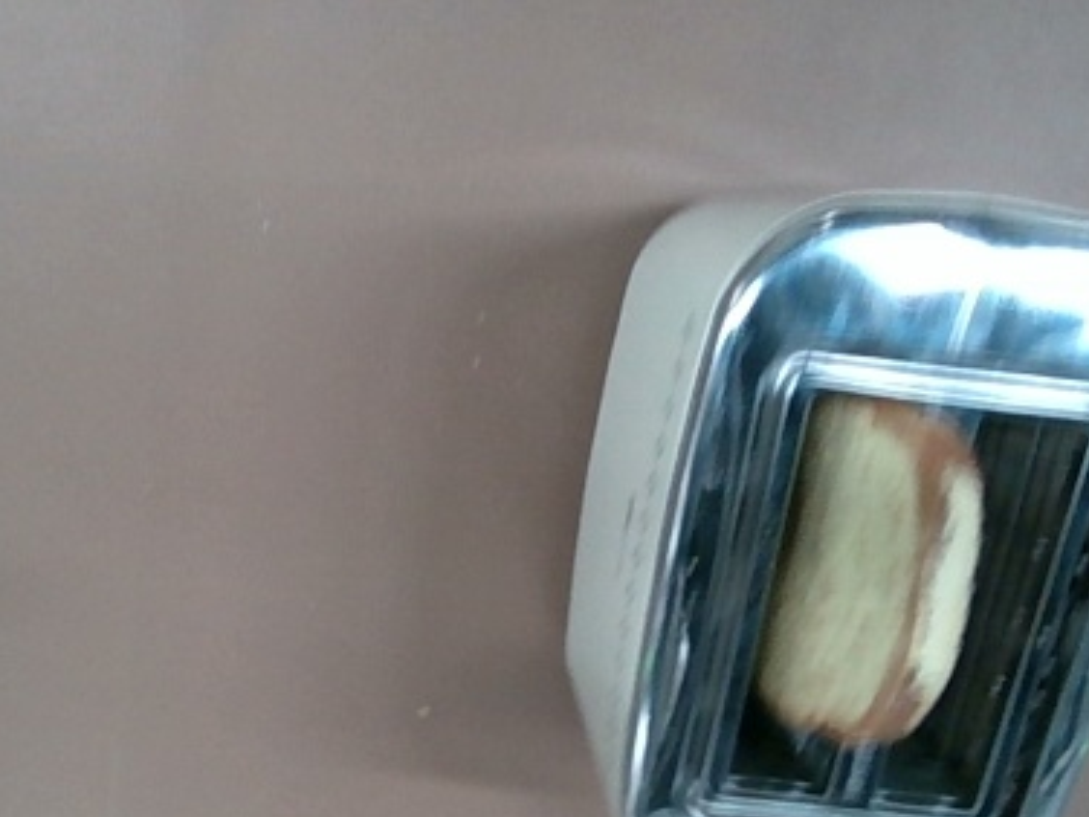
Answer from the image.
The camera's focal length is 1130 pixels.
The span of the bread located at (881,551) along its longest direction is 10cm.
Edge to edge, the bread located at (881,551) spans 6cm.
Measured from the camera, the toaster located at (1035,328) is 33cm away.
